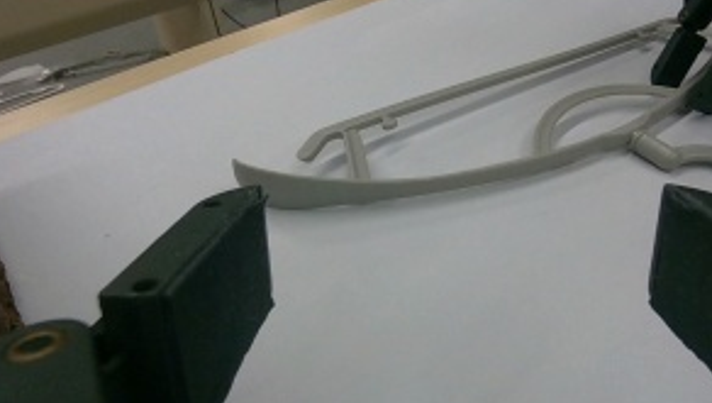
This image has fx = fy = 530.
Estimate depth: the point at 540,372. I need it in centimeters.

20.0 centimeters

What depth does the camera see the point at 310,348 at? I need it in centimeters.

22.5 centimeters

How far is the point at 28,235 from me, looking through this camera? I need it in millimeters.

310 millimeters

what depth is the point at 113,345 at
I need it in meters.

0.072 meters

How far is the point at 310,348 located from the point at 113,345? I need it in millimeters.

160 millimeters

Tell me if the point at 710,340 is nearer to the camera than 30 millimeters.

no

